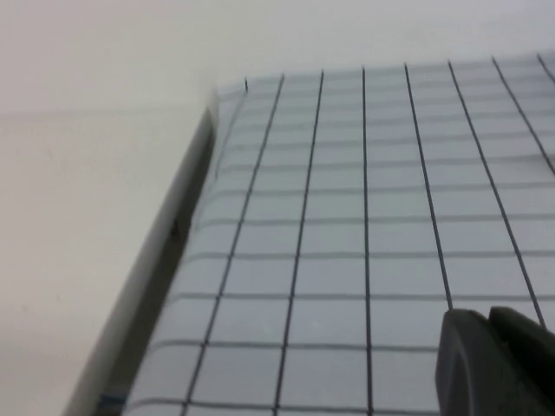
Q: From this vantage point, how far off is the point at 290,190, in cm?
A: approx. 42.9 centimetres
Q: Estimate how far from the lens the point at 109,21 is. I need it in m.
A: approx. 0.615 metres
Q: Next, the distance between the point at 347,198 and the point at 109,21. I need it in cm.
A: approx. 38.5 centimetres
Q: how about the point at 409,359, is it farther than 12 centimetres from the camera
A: yep
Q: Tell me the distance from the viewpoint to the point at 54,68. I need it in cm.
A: approx. 65.4 centimetres
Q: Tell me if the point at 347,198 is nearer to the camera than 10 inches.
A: nope
